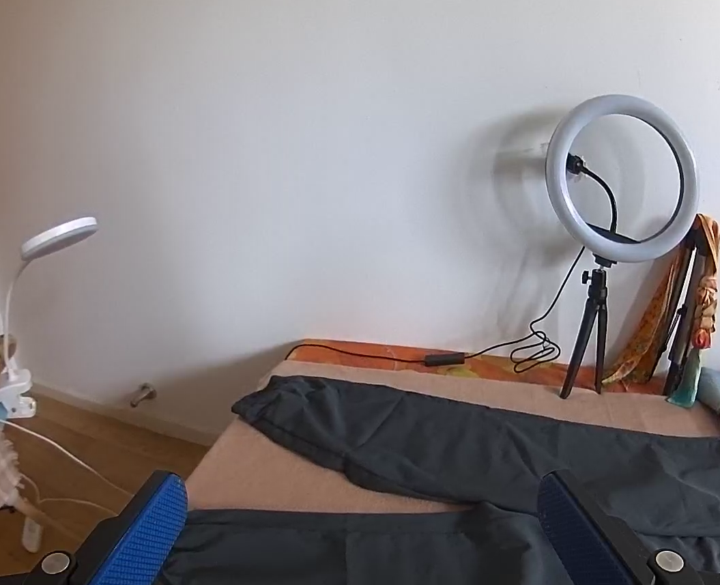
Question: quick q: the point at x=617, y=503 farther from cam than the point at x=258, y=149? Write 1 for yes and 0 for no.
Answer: 0

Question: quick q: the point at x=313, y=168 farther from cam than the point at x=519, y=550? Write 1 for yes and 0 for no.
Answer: 1

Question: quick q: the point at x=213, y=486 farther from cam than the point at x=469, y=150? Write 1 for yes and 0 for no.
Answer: 0

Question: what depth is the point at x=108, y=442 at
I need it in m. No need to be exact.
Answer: 0.96

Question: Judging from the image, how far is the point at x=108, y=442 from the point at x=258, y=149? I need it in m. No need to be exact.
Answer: 0.89

